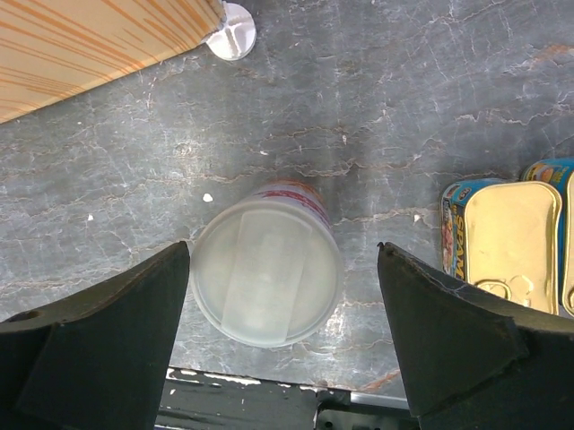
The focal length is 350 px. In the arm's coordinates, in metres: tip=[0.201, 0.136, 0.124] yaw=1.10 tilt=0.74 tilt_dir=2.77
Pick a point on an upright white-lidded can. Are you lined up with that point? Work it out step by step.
Upright white-lidded can: at (266, 285)
Spot straight below the gripper: (282, 255)
Gap right in the picture ≈ -0.006 m
Gap up in the picture ≈ -0.012 m
Picture right, in the arm's axes = (cos(yaw), sin(yaw)) = (cos(1.10), sin(1.10)) = (0.454, 0.891)
Picture up, in the arm's axes = (-sin(yaw), cos(yaw)) = (-0.891, 0.454)
Move = gap right × picture right + gap up × picture up = -0.006 × (0.454, 0.891) + (-0.012) × (-0.891, 0.454) = (0.008, -0.011) m
Goal = tip + move = (0.201, 0.136) + (0.008, -0.011) = (0.209, 0.125) m
Length of the move = √(0.008² + (-0.011)²) = 0.014 m
Lined up (within 0.02 m)? 0.014 < 0.02, so yes
